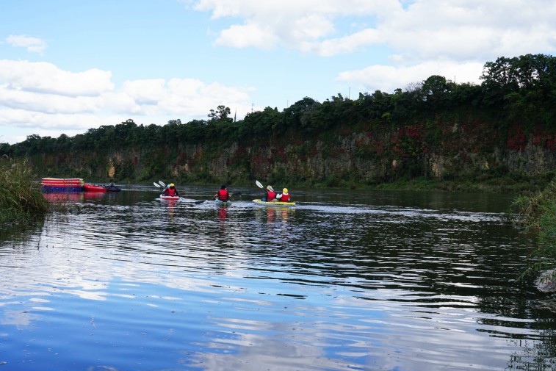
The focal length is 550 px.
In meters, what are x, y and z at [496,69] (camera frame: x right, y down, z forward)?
(31.28, -16.59, 76.92)

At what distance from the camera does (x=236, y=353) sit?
21.7 ft

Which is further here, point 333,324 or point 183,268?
point 183,268

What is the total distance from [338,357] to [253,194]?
54400mm

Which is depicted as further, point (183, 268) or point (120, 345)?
point (183, 268)

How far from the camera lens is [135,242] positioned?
57.9 feet

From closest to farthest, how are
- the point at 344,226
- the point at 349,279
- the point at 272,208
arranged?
the point at 349,279, the point at 344,226, the point at 272,208

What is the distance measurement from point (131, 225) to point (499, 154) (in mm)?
62283

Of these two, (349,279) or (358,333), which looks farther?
(349,279)

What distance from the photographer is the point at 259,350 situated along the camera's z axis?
6.75m

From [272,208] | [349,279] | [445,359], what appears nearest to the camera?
[445,359]

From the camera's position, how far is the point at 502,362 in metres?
6.29

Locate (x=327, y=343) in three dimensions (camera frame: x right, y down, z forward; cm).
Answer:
(64, 206, 704)

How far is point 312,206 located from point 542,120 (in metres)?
46.5

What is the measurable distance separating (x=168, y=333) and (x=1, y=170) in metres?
16.5

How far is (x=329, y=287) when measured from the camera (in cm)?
1087

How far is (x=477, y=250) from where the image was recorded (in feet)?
53.5

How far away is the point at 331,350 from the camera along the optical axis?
22.1 feet

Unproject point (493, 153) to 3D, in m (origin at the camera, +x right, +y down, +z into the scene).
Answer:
(29.84, -4.37, 74.07)

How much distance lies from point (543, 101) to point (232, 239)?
65301mm

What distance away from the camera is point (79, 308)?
343 inches

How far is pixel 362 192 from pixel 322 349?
62.7 metres

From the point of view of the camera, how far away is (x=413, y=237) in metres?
20.0
